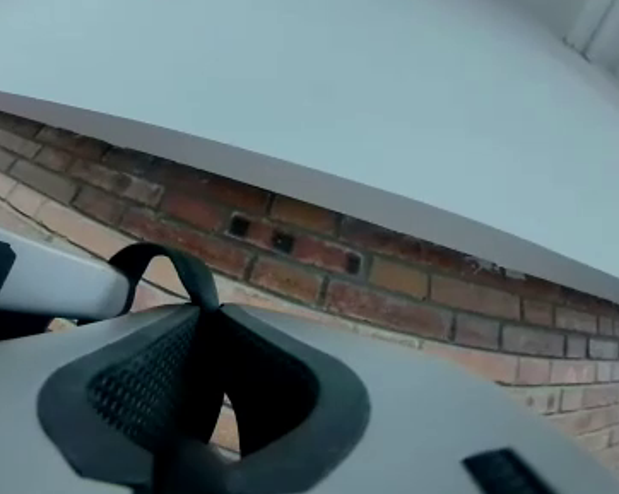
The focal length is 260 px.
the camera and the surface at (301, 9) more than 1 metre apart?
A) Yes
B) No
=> B)
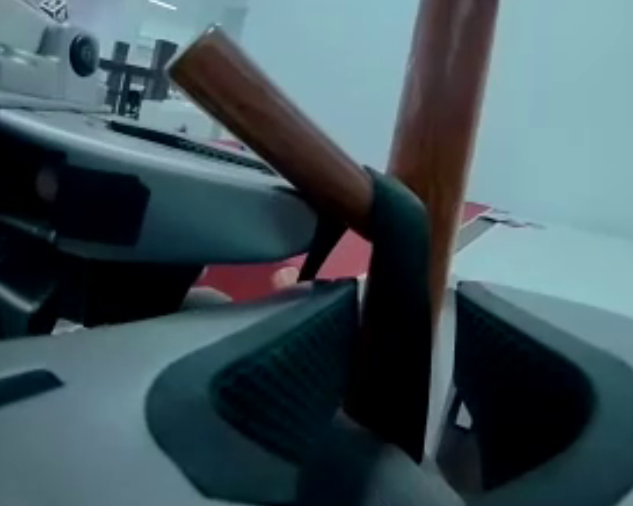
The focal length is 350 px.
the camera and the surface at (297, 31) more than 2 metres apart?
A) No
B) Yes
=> A)
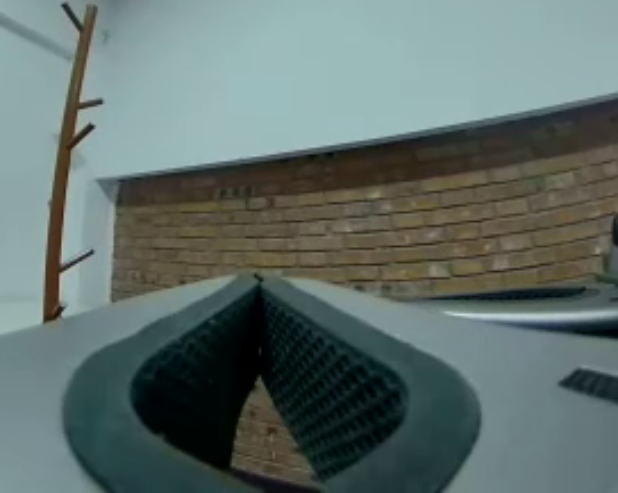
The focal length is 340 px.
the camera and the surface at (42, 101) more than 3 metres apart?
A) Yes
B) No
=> B)
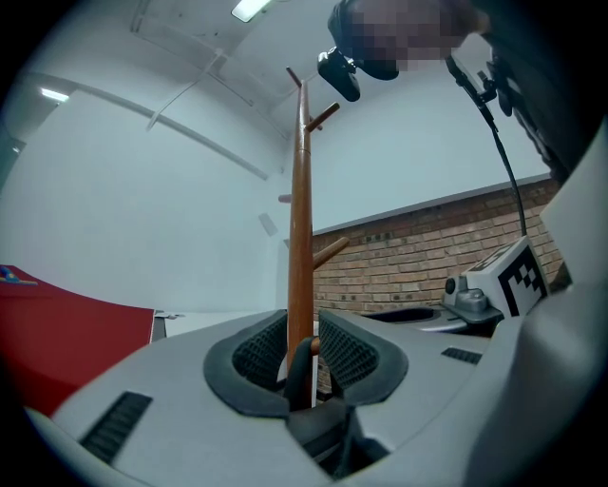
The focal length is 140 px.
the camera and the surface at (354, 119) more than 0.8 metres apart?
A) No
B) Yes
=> B)
